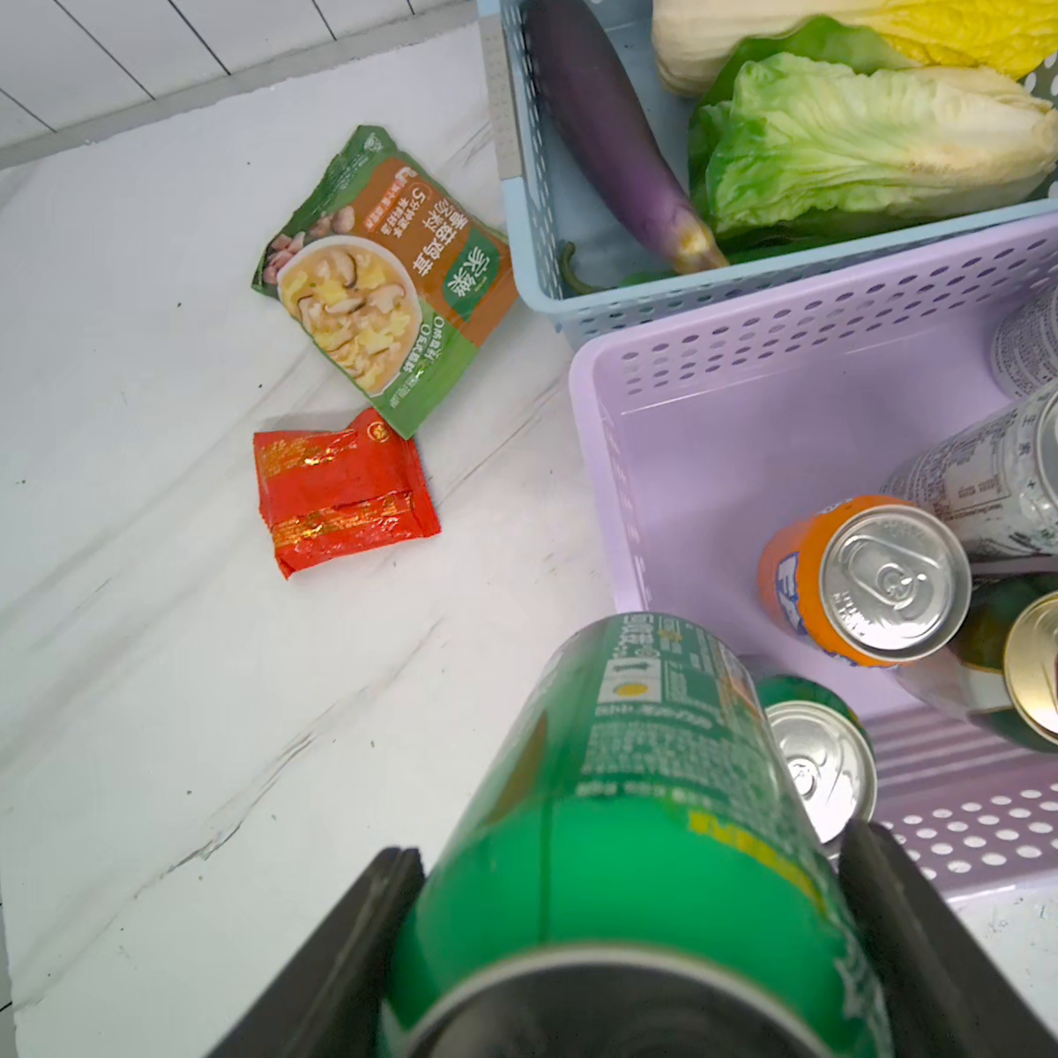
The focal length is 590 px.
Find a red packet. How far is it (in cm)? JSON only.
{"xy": [341, 489], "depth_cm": 33.6}
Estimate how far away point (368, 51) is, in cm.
37.5
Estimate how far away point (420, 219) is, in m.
0.347
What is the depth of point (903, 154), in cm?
25.6
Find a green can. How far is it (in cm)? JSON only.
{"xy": [624, 778], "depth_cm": 7.2}
